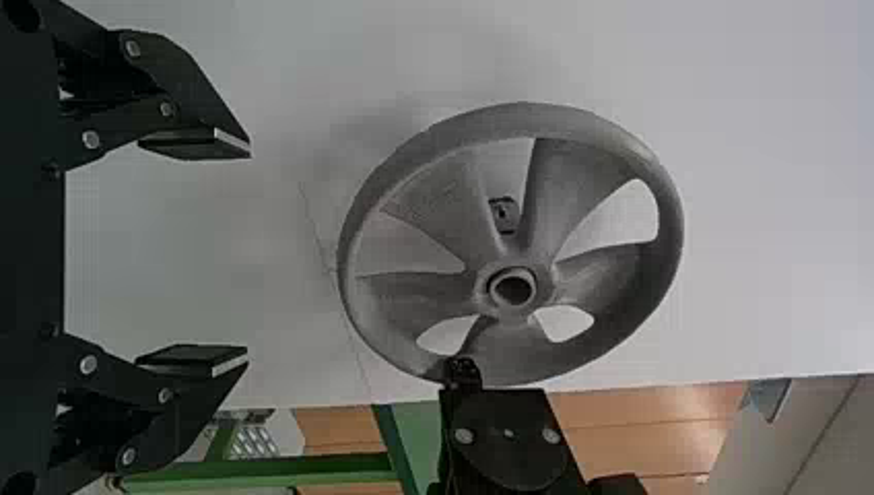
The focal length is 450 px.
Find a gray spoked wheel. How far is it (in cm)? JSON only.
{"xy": [617, 293], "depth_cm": 40.5}
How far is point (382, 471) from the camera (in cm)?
91.7
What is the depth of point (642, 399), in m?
1.406
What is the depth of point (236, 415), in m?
1.186
